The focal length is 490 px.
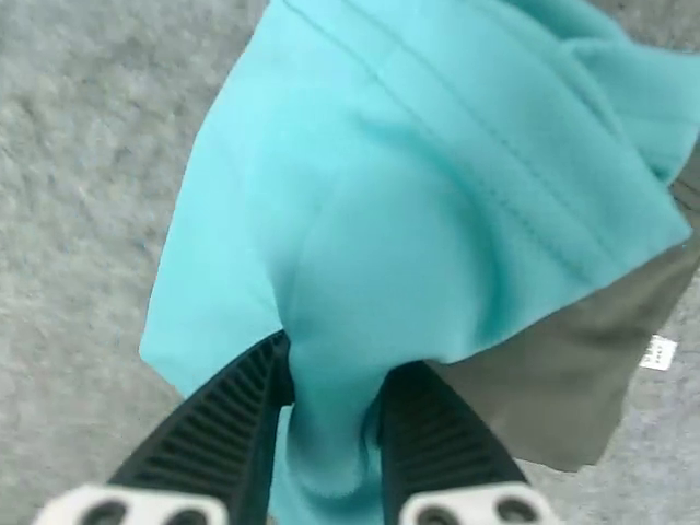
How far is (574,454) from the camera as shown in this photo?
0.752 feet

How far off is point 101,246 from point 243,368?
0.458 feet

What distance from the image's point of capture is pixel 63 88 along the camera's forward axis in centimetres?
19.7

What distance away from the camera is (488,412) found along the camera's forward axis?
229 mm

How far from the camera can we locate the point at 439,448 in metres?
0.09

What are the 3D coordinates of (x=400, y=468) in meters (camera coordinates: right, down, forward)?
(0.007, 0.036, 0.086)

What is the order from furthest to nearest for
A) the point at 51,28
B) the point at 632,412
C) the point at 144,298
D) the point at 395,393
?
the point at 632,412 > the point at 144,298 > the point at 51,28 > the point at 395,393

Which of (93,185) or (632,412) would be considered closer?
(93,185)

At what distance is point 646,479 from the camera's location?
0.28 metres

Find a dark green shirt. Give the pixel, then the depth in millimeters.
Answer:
(569, 373), 220 millimeters

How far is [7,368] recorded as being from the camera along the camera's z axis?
0.752ft

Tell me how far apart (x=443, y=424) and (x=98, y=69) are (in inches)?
7.46

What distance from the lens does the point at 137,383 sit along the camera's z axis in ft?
0.77

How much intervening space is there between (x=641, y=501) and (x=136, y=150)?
32.0cm

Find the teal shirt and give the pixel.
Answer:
(438, 209)

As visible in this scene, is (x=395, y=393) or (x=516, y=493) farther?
(x=395, y=393)

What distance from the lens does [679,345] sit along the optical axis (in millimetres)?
252

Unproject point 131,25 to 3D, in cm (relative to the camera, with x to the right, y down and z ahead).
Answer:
(-8.9, -9.2, 19.2)

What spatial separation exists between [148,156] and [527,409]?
0.20 m
